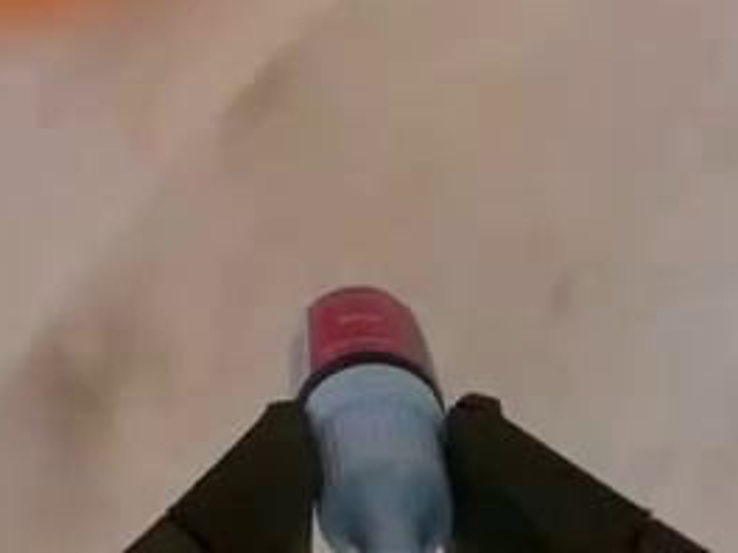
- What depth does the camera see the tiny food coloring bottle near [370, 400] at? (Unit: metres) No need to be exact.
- 0.10 metres
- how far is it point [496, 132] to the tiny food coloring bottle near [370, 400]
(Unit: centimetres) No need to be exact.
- 14 centimetres
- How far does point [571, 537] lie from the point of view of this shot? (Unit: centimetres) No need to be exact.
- 7 centimetres
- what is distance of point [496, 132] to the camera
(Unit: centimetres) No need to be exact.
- 23 centimetres
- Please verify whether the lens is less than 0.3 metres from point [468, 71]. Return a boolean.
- true
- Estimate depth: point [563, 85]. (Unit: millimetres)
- 227 millimetres
